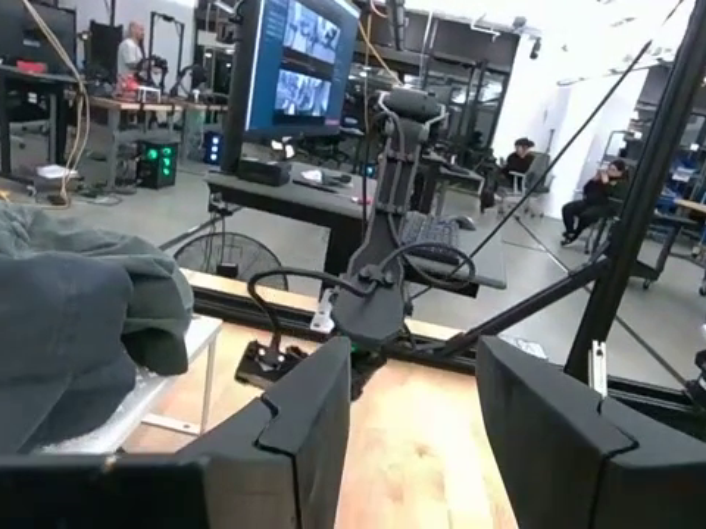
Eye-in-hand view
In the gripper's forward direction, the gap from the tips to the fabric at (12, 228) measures 20.5 cm.
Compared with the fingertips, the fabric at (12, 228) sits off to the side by 24.5 cm to the left.
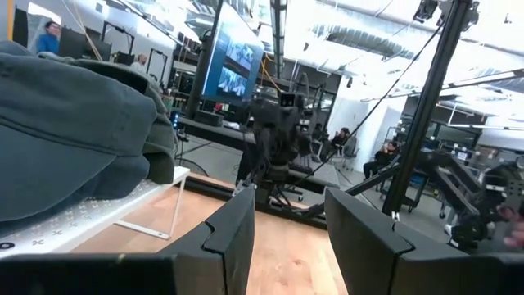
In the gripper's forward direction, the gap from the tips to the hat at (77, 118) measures 12.1 cm.
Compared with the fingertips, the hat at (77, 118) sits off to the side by 16.8 cm to the left.
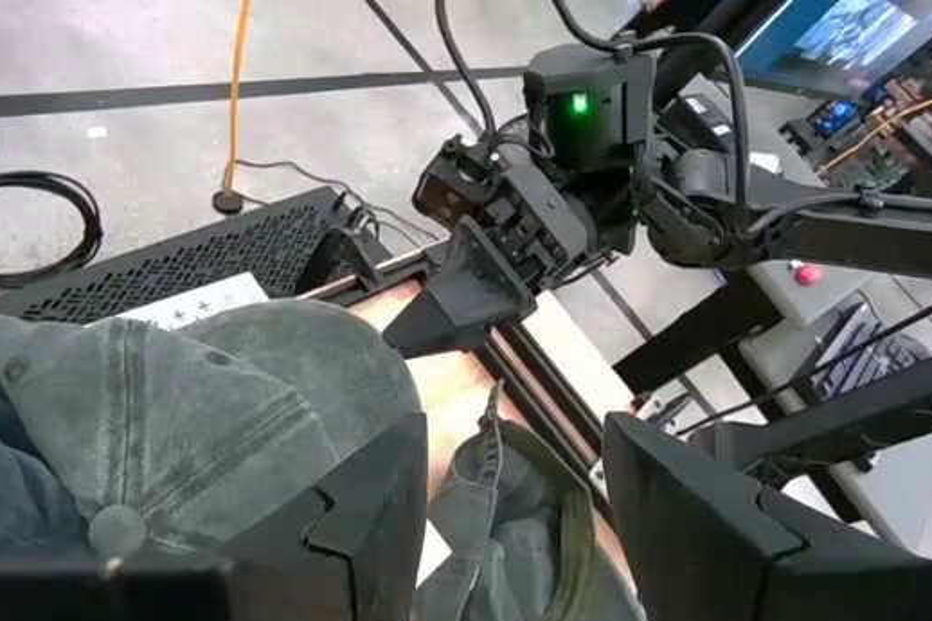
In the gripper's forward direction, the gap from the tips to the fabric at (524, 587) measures 29.4 cm.
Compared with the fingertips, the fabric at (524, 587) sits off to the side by 4.4 cm to the right.
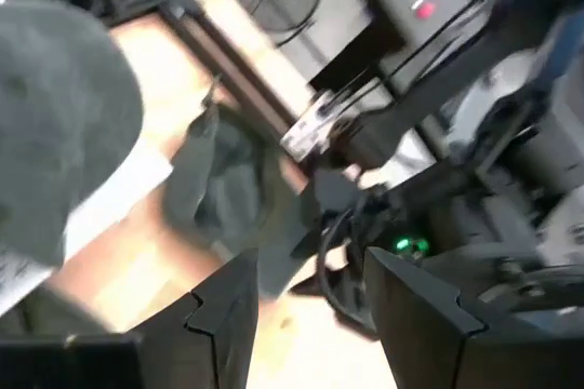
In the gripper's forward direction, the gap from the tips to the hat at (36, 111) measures 8.5 cm.
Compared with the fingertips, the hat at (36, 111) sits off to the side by 13.5 cm to the left.
